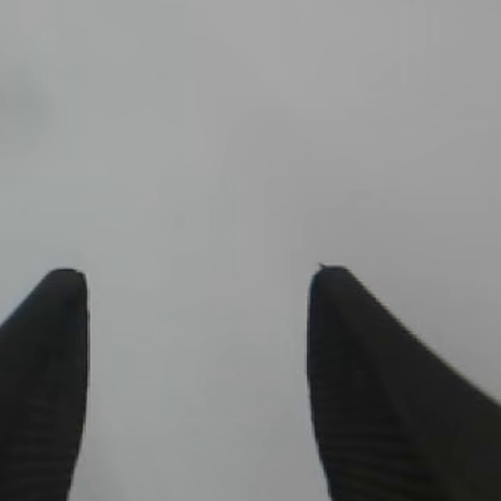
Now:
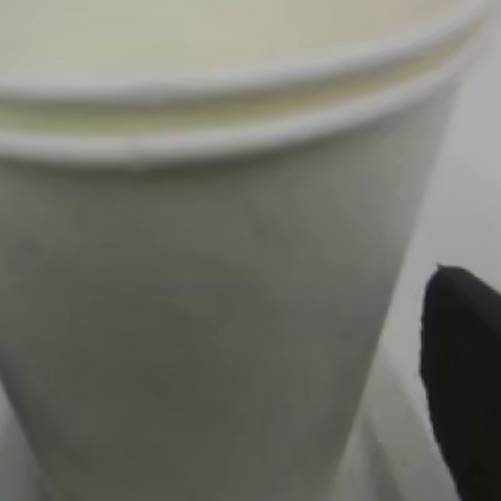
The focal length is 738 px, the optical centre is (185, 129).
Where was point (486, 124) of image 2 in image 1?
[28, 40]
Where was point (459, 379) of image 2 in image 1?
on the gripper
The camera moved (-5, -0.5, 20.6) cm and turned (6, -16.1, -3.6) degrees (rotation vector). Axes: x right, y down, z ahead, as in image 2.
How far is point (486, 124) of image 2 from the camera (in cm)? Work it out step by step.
Same point in image 1: (28, 40)
Lens distortion: small
Corrected for the turn = (28, 40) rotated by (-6, 16.1, 3.6) degrees = (242, 116)
Disparity in x = 242 - 486 = -244 px
Pixels from centre = 242 - 185 = 57 px
Depth = (focal length × move right - pixels from centre × move ahead) / disparity = (738 × (-5) - 57 × 20.6) / (-244) = (-3690 - 1174.2) / (-244) = -4864.2 / (-244) = 19.9 cm
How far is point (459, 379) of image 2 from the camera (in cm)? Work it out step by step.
Same point in image 1: it moves with the camera, so can't triangulate
Estimated depth ≈ 10.5 cm
